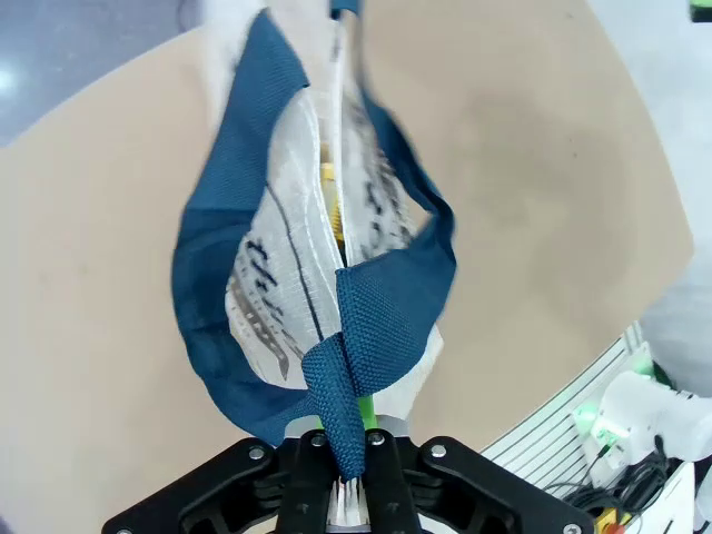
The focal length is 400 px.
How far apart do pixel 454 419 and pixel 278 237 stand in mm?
394

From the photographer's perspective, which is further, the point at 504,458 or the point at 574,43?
the point at 504,458

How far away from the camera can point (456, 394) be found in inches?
17.35

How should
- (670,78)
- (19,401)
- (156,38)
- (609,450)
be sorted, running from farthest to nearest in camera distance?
1. (156,38)
2. (670,78)
3. (609,450)
4. (19,401)

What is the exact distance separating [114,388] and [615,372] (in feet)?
2.723

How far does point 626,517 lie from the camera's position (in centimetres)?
65.3

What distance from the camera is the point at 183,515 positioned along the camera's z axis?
0.070 meters

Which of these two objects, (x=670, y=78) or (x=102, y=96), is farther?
(x=670, y=78)

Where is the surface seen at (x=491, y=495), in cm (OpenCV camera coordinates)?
(3.0, 5.0, 7.7)

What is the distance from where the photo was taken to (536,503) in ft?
0.233

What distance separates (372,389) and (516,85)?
18.86 inches

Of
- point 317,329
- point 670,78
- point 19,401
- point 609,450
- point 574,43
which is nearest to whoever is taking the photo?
point 317,329

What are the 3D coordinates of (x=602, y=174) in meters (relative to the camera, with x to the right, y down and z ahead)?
(0.346, -0.138, 0.479)

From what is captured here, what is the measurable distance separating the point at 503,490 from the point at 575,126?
1.754 ft

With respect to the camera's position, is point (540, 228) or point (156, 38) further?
point (156, 38)

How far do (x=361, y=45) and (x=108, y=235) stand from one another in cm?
34.2

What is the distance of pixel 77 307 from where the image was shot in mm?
361

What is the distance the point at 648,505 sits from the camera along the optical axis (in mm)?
654

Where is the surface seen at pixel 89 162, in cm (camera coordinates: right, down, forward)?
(-28.7, -11.9, 35.8)

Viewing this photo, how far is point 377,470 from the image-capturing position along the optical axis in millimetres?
89

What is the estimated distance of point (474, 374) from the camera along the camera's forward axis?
0.445m

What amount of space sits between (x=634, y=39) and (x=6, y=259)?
1.414 meters

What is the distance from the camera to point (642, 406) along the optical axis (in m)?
0.568
